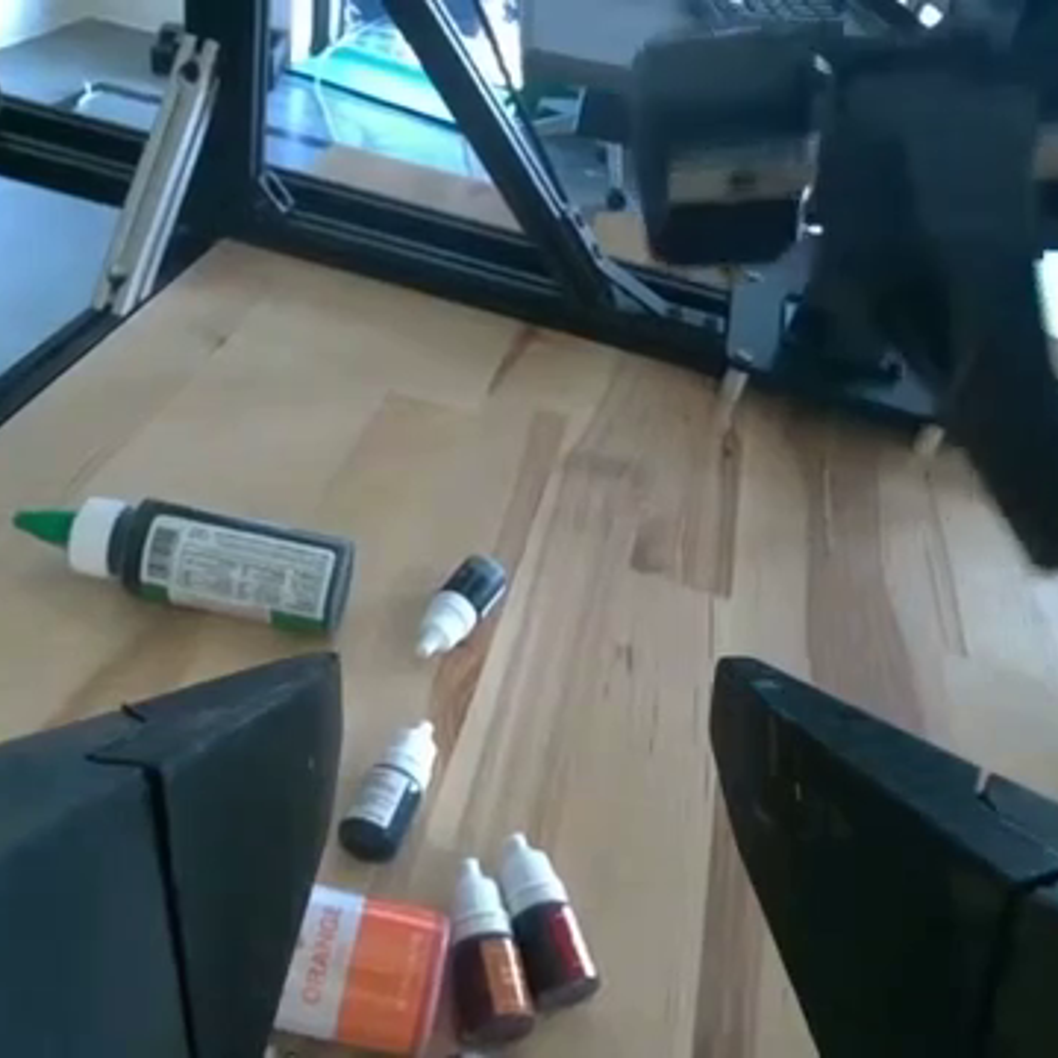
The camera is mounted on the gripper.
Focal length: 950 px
**Along whichever side is longest, how long is the green tube at (210, 559)?
A) 68 mm
B) 123 mm
C) 38 mm
D) 21 mm**
B

**What's the grasp width for the green tube at (210, 559)?
A) 17 mm
B) 34 mm**
B

**What's the length of the vector from the red-orange tube at (374, 971) to the green tube at (210, 559)?
A) 149 mm
B) 69 mm
C) 321 mm**
A

**Can you tell how far the green tube at (210, 559) is from the camera?
A) 666 mm
B) 322 mm**
B

